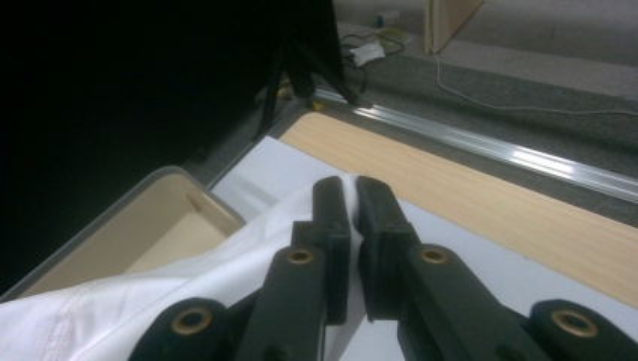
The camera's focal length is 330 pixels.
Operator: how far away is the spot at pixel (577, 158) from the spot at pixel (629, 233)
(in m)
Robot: 0.983
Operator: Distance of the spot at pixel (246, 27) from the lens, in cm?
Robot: 141.6
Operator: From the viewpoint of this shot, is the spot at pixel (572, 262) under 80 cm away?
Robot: yes
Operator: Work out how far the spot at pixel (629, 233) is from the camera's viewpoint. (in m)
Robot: 0.340
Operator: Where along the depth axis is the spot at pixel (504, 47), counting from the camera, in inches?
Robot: 61.8
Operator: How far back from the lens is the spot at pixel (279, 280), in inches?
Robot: 2.5
